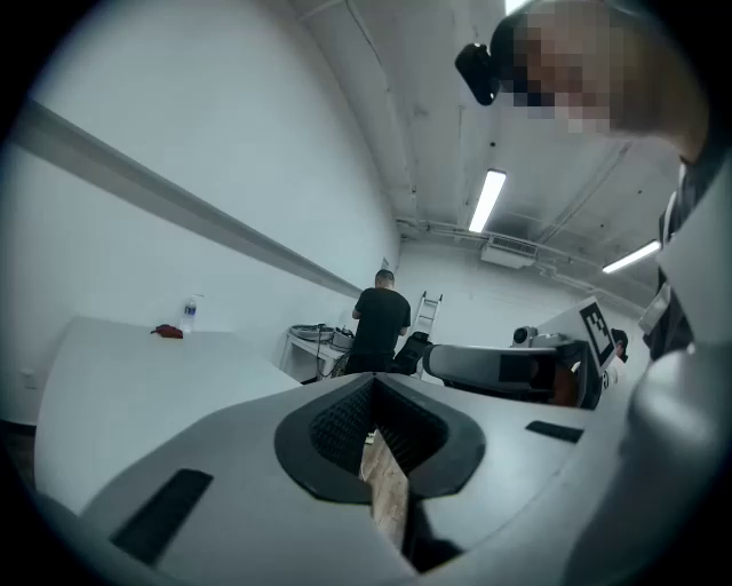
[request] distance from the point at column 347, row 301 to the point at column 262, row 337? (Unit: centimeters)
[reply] 129.7 centimeters
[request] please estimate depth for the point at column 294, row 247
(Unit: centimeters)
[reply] 122.0 centimeters
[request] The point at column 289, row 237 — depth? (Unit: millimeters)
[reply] 1151 millimeters
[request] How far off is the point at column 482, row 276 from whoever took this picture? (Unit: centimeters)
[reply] 337.9 centimeters
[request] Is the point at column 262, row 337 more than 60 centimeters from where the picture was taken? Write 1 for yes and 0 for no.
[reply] 1
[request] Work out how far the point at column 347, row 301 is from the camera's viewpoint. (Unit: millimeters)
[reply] 2366 millimeters
